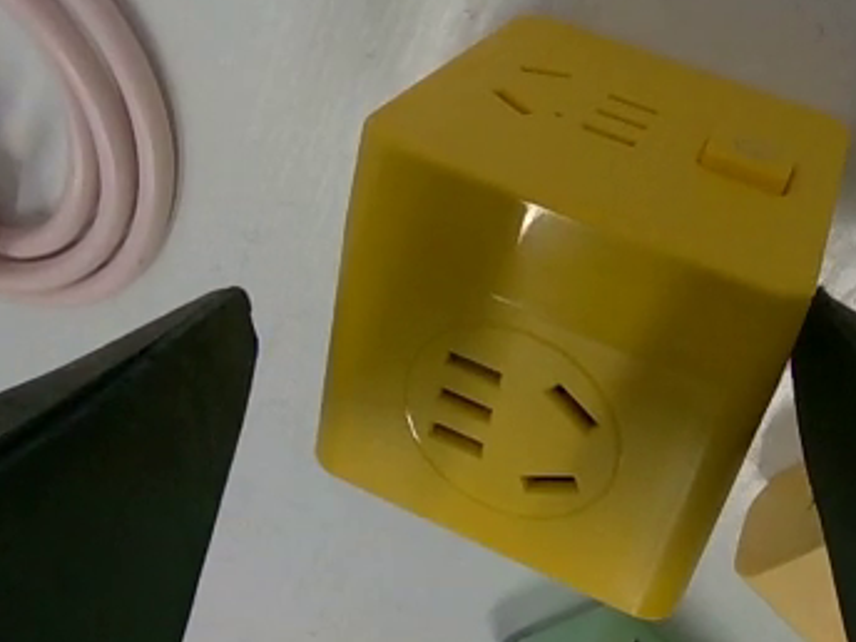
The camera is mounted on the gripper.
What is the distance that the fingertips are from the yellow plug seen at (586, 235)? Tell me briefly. Something like 1.5 inches.
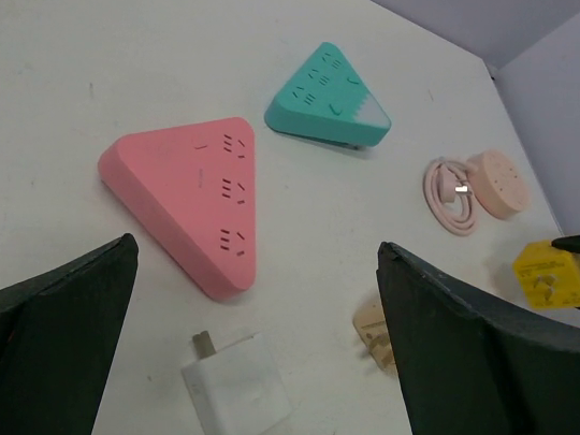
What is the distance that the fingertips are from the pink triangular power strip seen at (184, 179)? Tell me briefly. Something like 6.1 inches.
